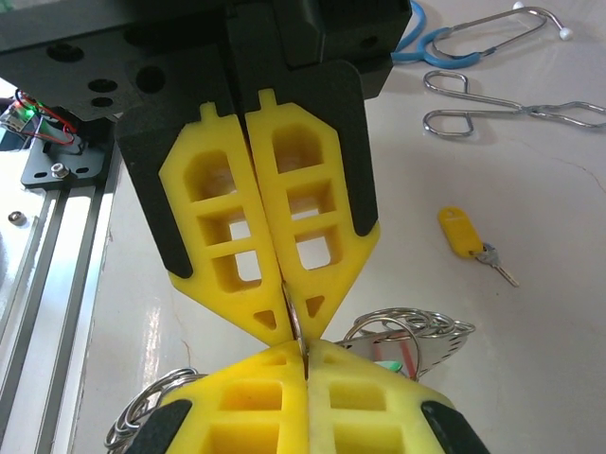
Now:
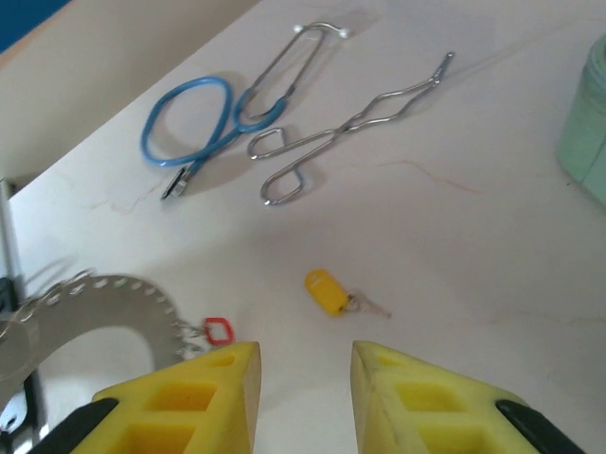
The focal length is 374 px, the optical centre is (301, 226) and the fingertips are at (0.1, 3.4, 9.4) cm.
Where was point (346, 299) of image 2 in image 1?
[479, 248]
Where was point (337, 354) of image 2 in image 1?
[451, 292]
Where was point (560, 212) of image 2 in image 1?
out of view
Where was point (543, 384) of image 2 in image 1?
out of view
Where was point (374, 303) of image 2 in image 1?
[504, 266]
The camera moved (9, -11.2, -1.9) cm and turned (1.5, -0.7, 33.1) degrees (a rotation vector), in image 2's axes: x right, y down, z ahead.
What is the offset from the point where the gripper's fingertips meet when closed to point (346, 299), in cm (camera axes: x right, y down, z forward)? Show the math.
In image 1: (479, 248)
Lens distortion: small
Without the rotation = (479, 248) rotated by (-1.5, 0.7, -33.1) degrees = (470, 155)
Parallax in y = 155 - 299 = -144 px
Pixels from centre = 155 - 226 = -71 px
Depth = (focal length × move down - pixels from centre × move ahead) / parallax = (374 × (-11.2) - (-71) × (-1.9)) / (-144) = (-4188.8 - 134.9) / (-144) = -4323.7 / (-144) = 30.0 cm
Right of the camera = (x - centre x) × depth / focal length = (346 - 301) × 30.0 / 374 = 3.6 cm
Down from the camera = (y - centre y) × depth / focal length = (299 - 226) × 30.0 / 374 = 5.9 cm
Offset = (right, down, depth) - fingertips = (3.6, 5.9, 30.0) - (0.1, 3.4, 9.4) = (3.5, 2.5, 20.6) cm
If I closed now, would that point be between the fingertips? no
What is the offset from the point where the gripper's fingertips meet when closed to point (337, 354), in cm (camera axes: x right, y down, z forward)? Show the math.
In image 1: (451, 292)
Lens distortion: small
Without the rotation = (451, 292) rotated by (-1.5, 0.7, -33.1) degrees = (471, 207)
Parallax in y = 207 - 354 = -147 px
Pixels from centre = 207 - 226 = -19 px
Depth = (focal length × move down - pixels from centre × move ahead) / parallax = (374 × (-11.2) - (-19) × (-1.9)) / (-147) = (-4188.8 - 36.1) / (-147) = -4224.9 / (-147) = 28.7 cm
Right of the camera = (x - centre x) × depth / focal length = (337 - 301) × 28.7 / 374 = 2.8 cm
Down from the camera = (y - centre y) × depth / focal length = (354 - 226) × 28.7 / 374 = 9.8 cm
Offset = (right, down, depth) - fingertips = (2.8, 9.8, 28.7) - (0.1, 3.4, 9.4) = (2.7, 6.4, 19.3) cm
If I closed now, would that point be between the fingertips? no
